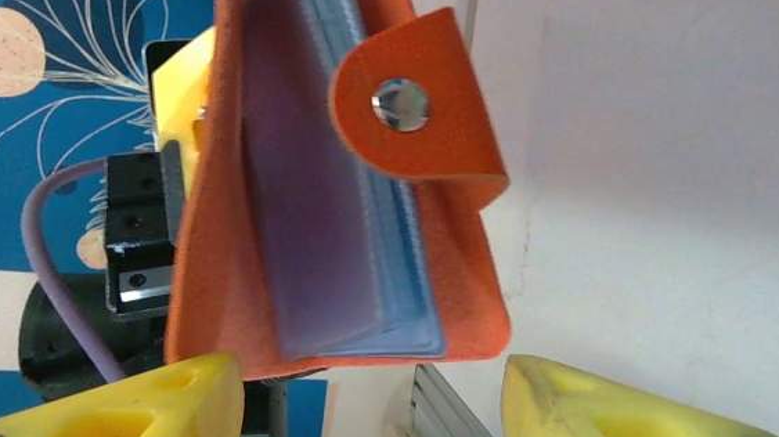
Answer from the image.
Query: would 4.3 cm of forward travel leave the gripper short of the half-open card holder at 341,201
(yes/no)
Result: No
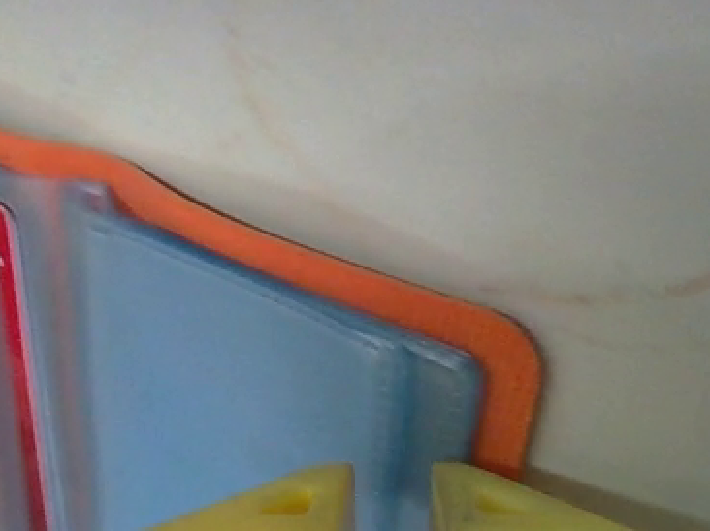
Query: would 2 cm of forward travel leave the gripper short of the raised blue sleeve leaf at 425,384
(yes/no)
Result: No
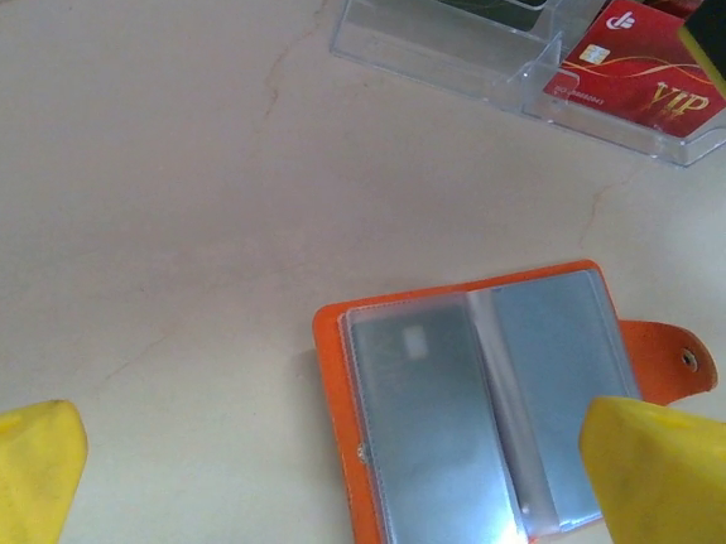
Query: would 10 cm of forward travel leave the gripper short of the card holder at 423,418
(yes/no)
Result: No
